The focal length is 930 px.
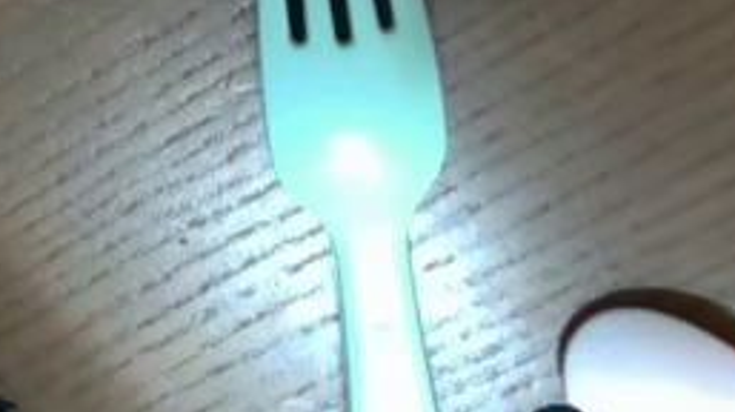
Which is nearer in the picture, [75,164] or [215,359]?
[75,164]

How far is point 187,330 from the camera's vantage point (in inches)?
6.37

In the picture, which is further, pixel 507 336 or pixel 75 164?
pixel 507 336

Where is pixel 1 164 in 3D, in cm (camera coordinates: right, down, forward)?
(-5.9, -0.7, 14.4)

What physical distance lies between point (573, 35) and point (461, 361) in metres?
0.061

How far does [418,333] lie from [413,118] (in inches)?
1.81

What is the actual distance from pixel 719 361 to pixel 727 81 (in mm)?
53

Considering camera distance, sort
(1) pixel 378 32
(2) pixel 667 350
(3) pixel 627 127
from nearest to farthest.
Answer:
(1) pixel 378 32, (3) pixel 627 127, (2) pixel 667 350

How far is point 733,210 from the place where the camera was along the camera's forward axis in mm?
158

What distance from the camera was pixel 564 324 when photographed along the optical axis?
0.167 metres

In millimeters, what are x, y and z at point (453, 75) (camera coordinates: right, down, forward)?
(13, -20, 142)

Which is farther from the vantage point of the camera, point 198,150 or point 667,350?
point 667,350

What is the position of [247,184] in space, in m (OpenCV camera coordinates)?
(-0.020, -0.004, 0.149)

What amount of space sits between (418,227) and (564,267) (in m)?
0.026

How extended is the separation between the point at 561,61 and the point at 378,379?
0.064 metres

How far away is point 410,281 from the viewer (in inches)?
6.23

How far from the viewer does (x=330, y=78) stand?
12.9 cm

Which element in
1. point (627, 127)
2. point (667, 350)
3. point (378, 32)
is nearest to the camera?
point (378, 32)

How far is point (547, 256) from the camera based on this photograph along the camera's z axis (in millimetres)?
160

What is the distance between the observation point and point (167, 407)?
0.170m

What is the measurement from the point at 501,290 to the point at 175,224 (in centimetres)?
5.6

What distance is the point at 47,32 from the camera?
134mm

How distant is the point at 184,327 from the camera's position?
0.161m
